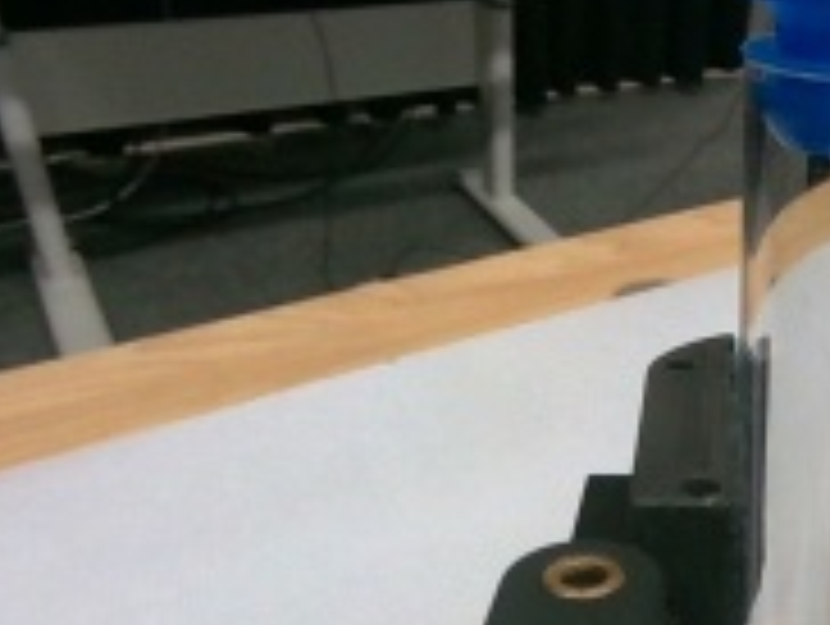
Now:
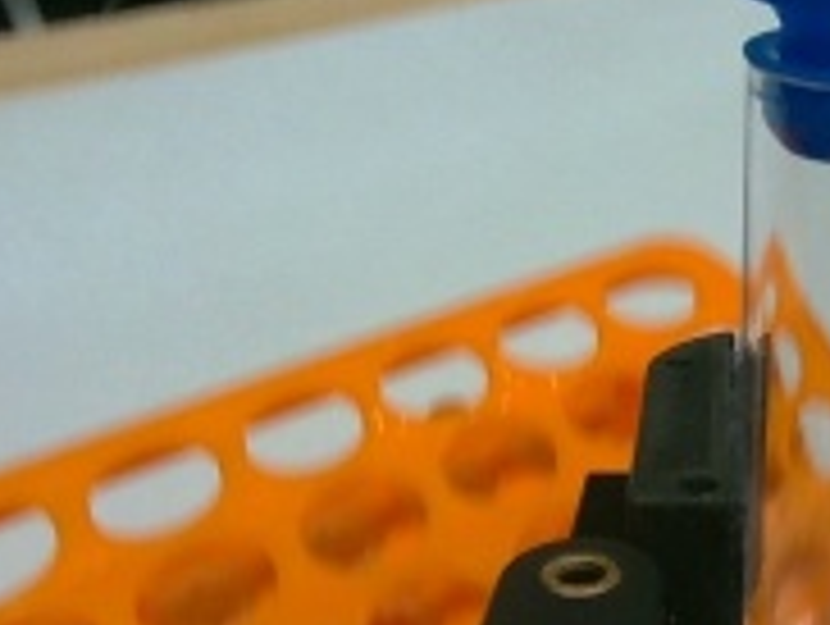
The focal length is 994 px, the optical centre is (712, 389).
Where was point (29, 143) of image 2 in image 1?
out of view
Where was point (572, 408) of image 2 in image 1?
out of view
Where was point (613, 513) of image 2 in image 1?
on the gripper
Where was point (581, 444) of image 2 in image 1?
out of view
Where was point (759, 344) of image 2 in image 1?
on the gripper
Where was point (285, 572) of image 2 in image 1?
out of view
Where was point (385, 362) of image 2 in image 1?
out of view
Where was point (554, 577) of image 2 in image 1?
on the gripper
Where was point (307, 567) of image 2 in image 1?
out of view
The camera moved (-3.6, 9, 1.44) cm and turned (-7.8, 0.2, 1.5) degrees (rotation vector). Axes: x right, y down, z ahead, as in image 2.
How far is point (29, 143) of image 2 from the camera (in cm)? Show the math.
In image 1: out of view, so can't triangulate
Depth by eye ≈ 29.9 cm
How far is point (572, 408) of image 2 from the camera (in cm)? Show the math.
In image 1: out of view, so can't triangulate
Depth by eye ≈ 16.8 cm
